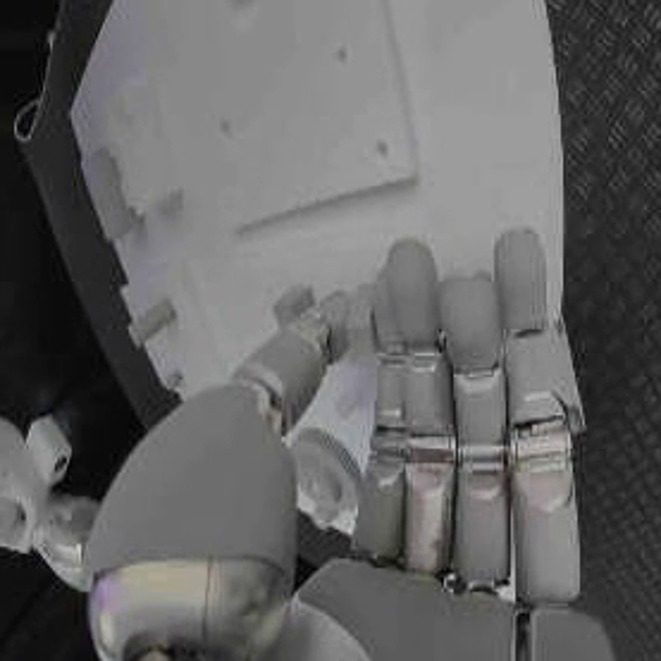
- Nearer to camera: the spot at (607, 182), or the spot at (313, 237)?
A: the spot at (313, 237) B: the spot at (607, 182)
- B
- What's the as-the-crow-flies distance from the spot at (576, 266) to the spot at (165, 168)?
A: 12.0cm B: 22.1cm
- B
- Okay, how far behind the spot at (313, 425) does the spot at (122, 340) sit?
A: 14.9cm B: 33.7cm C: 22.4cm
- C
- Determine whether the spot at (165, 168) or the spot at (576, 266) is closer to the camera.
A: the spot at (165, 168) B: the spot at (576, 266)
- B
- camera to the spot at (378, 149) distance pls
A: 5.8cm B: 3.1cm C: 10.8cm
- C
